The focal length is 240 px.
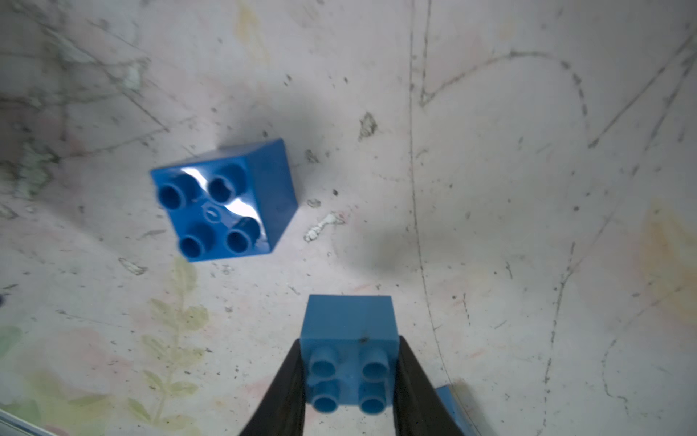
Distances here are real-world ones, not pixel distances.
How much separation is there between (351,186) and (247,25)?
7.1cm

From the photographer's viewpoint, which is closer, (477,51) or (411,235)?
(477,51)

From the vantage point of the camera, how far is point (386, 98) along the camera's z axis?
0.324ft

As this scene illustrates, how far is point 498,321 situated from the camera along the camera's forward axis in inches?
5.33

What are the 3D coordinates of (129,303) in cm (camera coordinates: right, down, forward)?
(-13.0, 5.0, 14.7)

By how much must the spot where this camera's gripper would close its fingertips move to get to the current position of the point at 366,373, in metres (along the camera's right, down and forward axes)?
(0.006, -0.004, -0.018)

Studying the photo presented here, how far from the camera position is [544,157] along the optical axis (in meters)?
0.103

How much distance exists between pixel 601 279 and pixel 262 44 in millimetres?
187

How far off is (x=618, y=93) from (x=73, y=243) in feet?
0.864

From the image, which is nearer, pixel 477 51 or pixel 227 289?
pixel 477 51

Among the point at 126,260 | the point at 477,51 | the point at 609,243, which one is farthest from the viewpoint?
the point at 126,260

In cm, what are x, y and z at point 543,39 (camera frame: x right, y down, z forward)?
(7.2, -5.9, 8.8)

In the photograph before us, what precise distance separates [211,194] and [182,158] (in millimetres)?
57

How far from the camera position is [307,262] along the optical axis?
0.129 m

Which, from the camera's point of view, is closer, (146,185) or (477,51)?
(477,51)

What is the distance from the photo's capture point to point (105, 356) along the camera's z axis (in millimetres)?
166

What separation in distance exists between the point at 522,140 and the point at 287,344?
0.159 m

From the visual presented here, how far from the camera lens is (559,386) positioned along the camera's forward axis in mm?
151

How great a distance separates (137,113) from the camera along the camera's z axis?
0.350ft

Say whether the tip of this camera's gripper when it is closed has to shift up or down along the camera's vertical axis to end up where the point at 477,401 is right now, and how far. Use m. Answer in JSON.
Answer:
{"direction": "down", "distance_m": 0.064}

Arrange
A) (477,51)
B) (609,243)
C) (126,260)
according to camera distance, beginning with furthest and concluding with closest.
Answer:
(126,260)
(609,243)
(477,51)

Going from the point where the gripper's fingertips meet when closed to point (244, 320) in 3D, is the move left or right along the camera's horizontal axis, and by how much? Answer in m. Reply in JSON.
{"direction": "left", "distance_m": 0.061}

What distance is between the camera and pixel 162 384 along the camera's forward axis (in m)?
0.173

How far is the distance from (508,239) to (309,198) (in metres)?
0.098

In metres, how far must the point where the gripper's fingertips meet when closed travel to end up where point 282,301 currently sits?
0.058

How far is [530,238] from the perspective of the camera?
11.7 cm

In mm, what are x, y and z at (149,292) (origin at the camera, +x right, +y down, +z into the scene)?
(-115, 43, 143)
